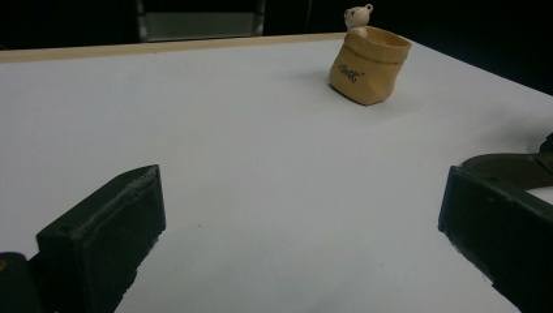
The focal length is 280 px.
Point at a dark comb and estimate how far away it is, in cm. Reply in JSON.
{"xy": [509, 167], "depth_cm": 29.1}
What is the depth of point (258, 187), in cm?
22.1
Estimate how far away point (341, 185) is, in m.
0.237
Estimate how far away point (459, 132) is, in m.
0.347
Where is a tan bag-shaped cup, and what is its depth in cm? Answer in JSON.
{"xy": [369, 64], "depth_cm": 32.9}
